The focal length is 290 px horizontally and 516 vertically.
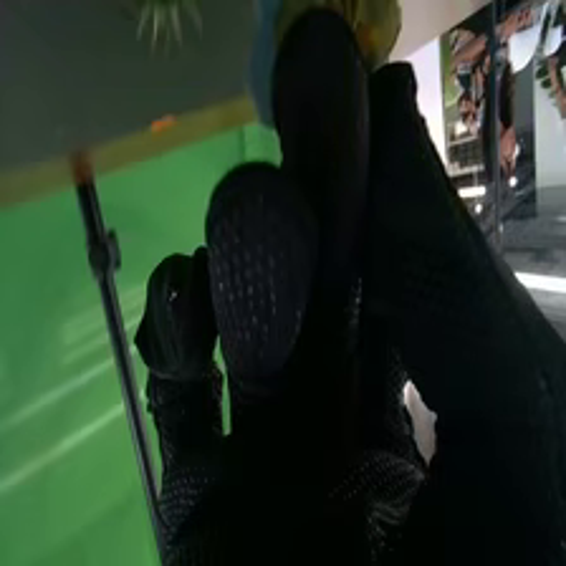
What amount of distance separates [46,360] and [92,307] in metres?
0.178

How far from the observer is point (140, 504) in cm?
125.1

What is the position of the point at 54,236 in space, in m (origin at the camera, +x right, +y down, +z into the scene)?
(-0.844, -0.092, 1.031)

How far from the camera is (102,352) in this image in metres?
1.131

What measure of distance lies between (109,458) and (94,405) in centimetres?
14.5

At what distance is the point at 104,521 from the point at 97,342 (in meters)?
0.433

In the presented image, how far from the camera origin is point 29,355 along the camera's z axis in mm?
1016

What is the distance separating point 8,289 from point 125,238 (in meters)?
0.373

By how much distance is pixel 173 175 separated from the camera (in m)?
1.171

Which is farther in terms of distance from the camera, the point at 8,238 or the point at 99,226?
the point at 8,238

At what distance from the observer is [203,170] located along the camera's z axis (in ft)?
4.066

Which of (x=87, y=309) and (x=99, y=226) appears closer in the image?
(x=99, y=226)

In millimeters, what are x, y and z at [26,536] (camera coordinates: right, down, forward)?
(-950, 528, 1042)

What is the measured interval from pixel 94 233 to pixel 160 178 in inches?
33.32

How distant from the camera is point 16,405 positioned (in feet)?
3.306

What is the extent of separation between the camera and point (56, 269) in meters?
1.041

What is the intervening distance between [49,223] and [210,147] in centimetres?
61.2

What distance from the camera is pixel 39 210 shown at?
3.290ft

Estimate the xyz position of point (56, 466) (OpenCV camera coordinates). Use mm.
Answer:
(-873, 398, 1079)

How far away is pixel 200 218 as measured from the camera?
123.8cm
